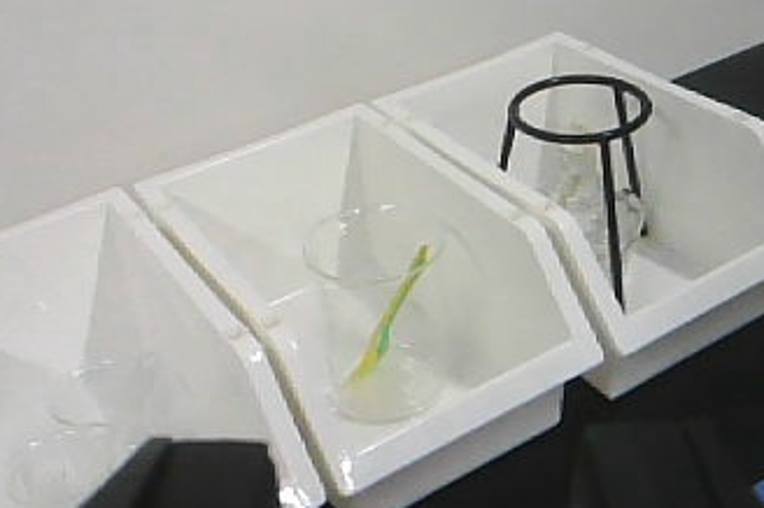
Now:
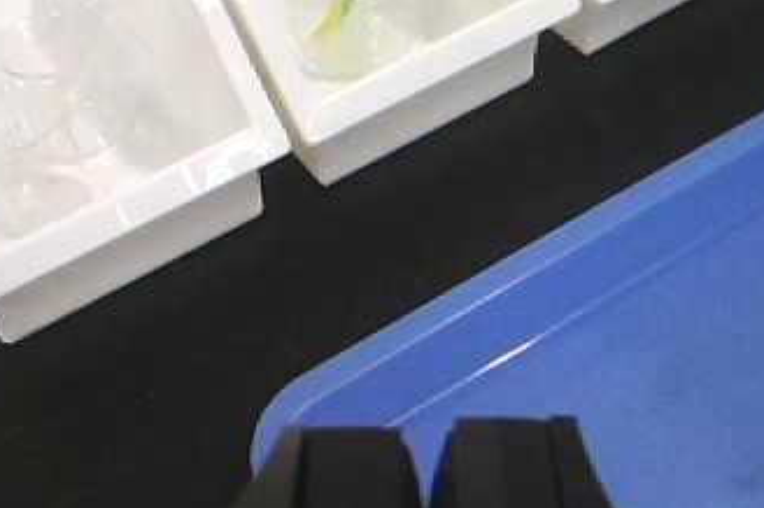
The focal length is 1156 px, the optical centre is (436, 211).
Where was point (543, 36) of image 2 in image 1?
[569, 385]
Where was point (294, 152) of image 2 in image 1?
[330, 502]
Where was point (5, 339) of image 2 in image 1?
out of view
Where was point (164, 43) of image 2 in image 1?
[209, 394]
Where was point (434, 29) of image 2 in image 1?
[465, 374]
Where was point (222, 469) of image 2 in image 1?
out of view
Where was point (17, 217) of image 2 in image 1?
out of view
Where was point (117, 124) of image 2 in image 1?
hidden
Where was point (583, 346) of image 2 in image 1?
out of view
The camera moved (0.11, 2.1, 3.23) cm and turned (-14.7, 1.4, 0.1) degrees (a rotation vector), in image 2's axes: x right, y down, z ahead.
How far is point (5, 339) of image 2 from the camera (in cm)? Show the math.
Same point in image 1: out of view, so can't triangulate
Depth by eye ≈ 50.9 cm
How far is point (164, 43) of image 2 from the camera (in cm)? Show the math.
Same point in image 1: (209, 394)
Lens distortion: small
Without the rotation = (209, 394) rotated by (14.7, -1.4, -0.1) degrees = (181, 96)
Disparity in y = 96 - 43 = 53 px
Pixels from centre = 96 - 211 = -115 px
Depth = (focal length × move down - pixels from centre × move ahead) / disparity = (1156 × 2.1 - (-115) × 3.23) / 53 = (2427.6 - (-371.45)) / 53 = 2799.05 / 53 = 52.8 cm
